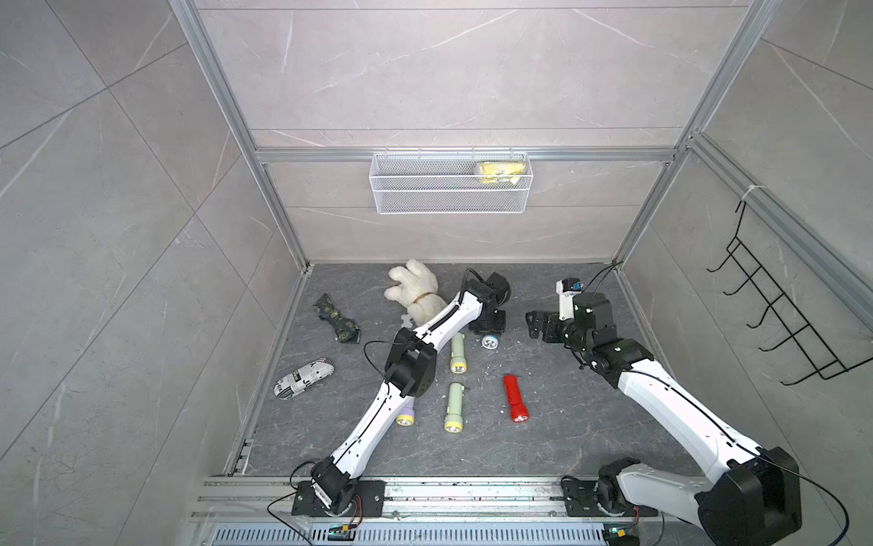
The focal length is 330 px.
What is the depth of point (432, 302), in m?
0.987
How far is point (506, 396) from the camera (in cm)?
89.8
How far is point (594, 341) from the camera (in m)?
0.610
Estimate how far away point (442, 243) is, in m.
1.207
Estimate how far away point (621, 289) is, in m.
1.183
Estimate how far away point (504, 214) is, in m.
1.114
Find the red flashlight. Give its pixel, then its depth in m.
(519, 410), 0.850 m
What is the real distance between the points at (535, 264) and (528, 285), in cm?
10.5
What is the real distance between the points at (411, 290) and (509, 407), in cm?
43.9
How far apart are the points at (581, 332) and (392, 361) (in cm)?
39.1
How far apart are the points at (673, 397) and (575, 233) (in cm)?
78.1
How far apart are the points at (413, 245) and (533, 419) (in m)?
0.699
